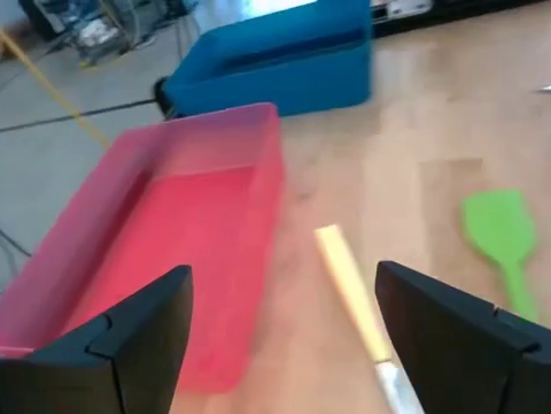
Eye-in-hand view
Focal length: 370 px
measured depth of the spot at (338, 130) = 0.408 m
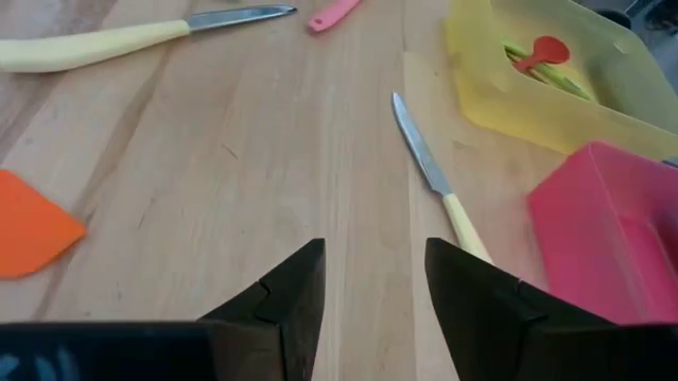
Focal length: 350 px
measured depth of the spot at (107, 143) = 0.194 m
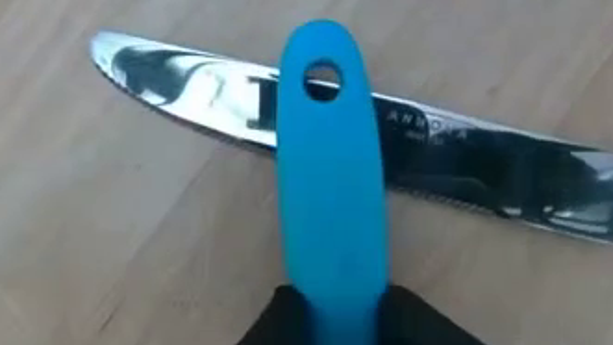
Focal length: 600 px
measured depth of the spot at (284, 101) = 0.093 m
